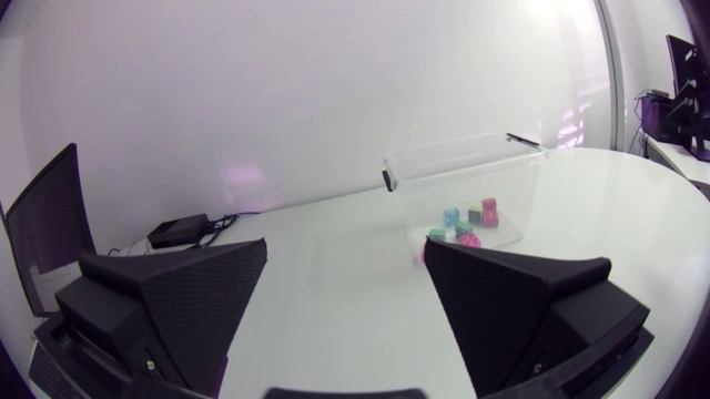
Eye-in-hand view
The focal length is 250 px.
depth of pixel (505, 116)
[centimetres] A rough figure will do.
75cm.
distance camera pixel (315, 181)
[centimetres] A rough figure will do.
81cm.
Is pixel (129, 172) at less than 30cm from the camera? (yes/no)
No.
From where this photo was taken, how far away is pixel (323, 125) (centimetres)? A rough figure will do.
75cm.
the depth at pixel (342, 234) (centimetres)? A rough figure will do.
60cm.
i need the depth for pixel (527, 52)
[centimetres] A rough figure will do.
67cm.
